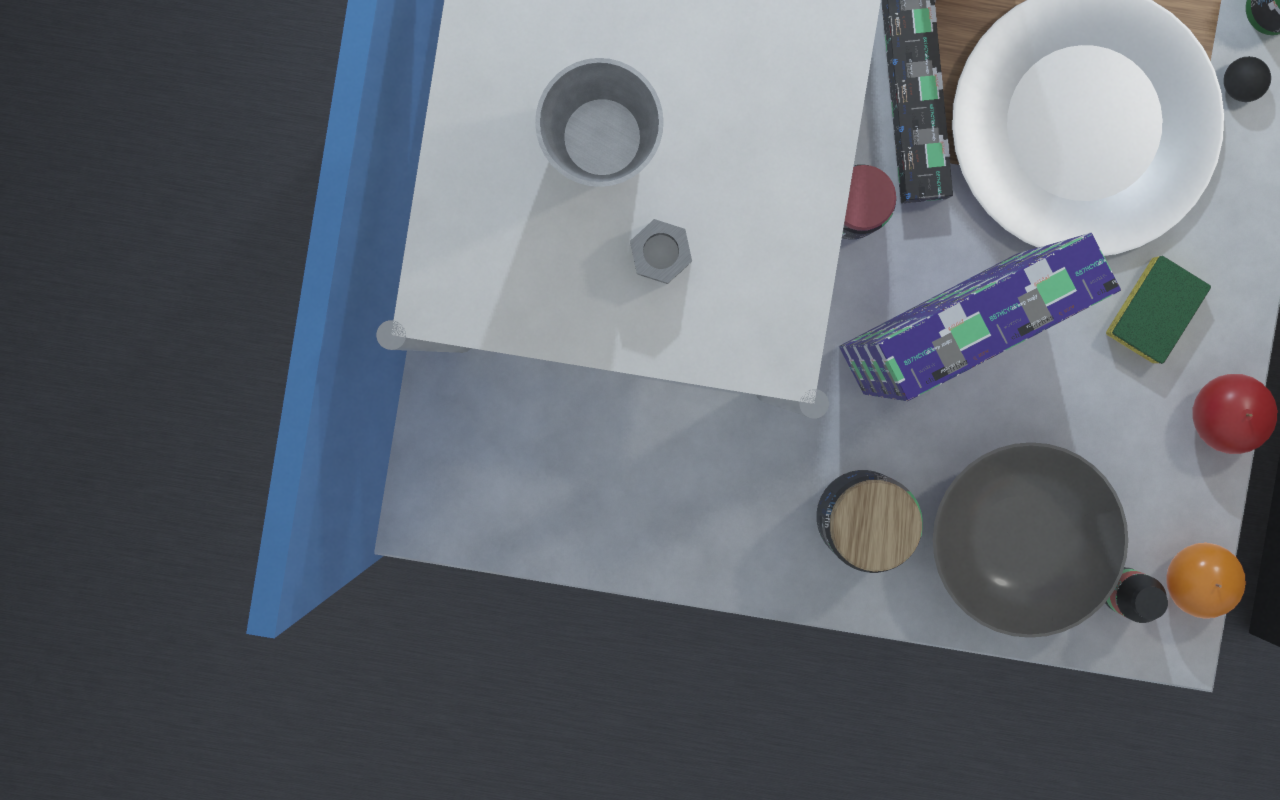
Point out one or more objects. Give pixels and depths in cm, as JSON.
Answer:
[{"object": "jar", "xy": [869, 521], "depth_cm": 159.3}, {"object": "cup", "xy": [599, 122], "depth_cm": 121.1}]

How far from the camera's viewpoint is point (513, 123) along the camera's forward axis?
121.5 centimetres

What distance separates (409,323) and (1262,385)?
0.853 m

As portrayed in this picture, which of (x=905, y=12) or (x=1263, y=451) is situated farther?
(x=1263, y=451)

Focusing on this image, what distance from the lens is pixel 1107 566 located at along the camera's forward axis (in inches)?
65.42

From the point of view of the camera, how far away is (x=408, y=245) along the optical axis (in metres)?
1.217

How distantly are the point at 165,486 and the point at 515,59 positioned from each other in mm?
1408

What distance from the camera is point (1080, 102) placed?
1686 millimetres

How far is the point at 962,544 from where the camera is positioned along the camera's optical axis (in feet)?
5.546

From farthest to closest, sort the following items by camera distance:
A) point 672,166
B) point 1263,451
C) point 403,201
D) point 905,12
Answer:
point 1263,451 → point 905,12 → point 403,201 → point 672,166

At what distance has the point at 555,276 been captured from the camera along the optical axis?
1.217m

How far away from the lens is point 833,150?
1.215 metres

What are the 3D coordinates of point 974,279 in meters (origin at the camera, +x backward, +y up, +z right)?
(-1.620, 0.110, 0.307)

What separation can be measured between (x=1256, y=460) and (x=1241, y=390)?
872 mm

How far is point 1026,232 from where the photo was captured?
1.677 metres

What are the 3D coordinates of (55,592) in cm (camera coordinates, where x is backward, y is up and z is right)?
(-245.4, -26.7, -81.2)

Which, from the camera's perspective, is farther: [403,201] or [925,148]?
[925,148]

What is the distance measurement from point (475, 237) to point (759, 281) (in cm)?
19.8
